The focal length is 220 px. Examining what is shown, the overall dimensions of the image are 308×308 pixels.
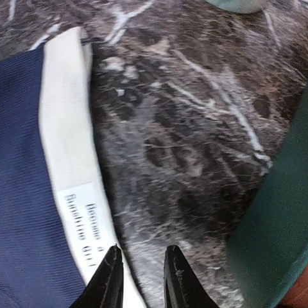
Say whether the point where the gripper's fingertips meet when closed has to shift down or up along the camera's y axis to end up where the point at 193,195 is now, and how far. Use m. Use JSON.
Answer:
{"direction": "up", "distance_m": 0.025}

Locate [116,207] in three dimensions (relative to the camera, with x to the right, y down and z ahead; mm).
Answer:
(-25, 36, 143)

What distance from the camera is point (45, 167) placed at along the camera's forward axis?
13.7 cm

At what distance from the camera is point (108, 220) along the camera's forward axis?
136 mm

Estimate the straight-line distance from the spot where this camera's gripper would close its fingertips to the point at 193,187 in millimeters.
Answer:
65

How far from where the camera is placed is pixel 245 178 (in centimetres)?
14.2

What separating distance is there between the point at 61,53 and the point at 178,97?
0.089 meters

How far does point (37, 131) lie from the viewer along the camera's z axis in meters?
0.137

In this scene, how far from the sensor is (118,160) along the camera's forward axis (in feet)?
0.472

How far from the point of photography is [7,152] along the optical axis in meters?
0.140

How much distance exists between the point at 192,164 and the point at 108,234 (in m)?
0.071

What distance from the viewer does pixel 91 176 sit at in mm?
136

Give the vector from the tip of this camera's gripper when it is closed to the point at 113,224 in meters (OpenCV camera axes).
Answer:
(-0.023, -0.004, 0.049)

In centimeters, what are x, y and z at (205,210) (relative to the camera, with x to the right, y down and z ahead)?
(3.5, 3.8, 14.2)

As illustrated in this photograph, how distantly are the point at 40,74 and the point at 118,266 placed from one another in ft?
0.452

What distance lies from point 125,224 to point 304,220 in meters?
0.108

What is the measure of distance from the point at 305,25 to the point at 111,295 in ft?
0.794

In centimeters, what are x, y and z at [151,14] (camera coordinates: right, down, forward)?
(0.0, -10.8, 14.7)

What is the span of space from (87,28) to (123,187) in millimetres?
125

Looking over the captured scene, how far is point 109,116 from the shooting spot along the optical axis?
5.70 inches

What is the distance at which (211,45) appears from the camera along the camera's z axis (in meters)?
0.145

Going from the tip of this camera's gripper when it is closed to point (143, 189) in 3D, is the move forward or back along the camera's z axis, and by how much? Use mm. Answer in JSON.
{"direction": "forward", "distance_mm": 50}
